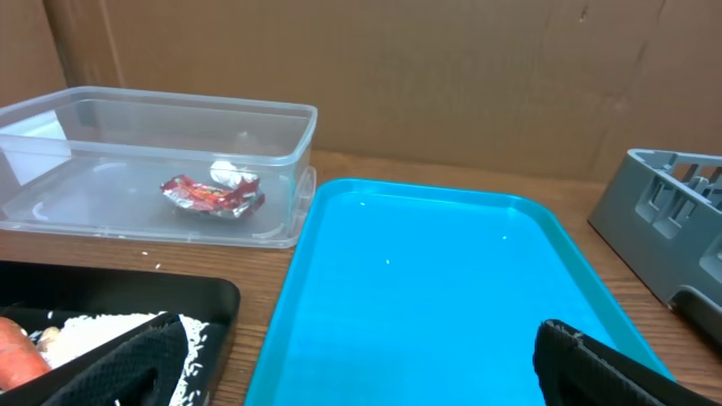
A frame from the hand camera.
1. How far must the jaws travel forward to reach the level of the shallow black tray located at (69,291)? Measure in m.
0.151 m.
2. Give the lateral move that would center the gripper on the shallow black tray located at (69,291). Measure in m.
Left 0.227 m.
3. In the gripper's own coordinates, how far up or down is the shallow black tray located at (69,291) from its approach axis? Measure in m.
Down 0.113 m.
